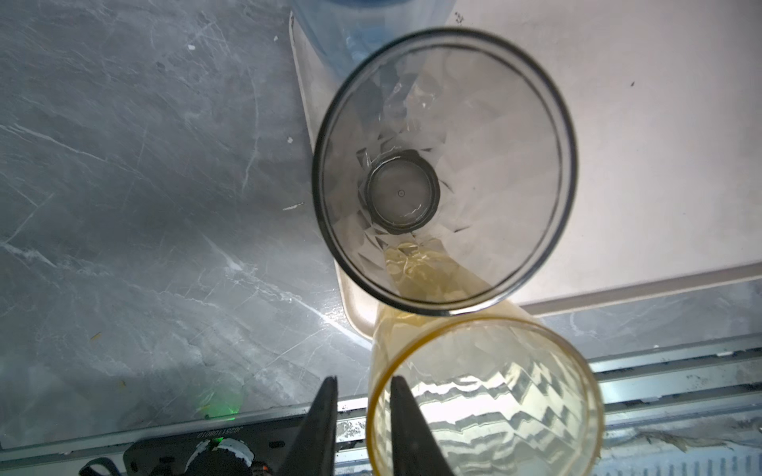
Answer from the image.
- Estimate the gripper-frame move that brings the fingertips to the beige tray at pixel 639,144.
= right by 21.8 cm, up by 5.7 cm, forward by 15.5 cm
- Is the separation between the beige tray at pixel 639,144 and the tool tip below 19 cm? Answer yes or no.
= no
